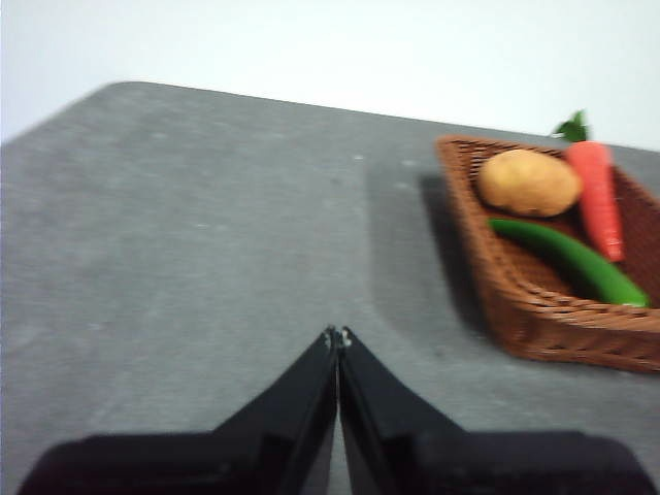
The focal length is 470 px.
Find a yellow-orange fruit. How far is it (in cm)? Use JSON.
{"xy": [528, 182], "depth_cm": 43.6}
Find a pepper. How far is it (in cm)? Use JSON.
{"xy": [570, 260], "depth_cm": 36.2}
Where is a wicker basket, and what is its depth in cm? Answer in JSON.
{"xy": [506, 300], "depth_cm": 27.2}
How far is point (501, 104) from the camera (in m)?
0.742
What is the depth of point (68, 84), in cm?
68.8
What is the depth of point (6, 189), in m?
0.394
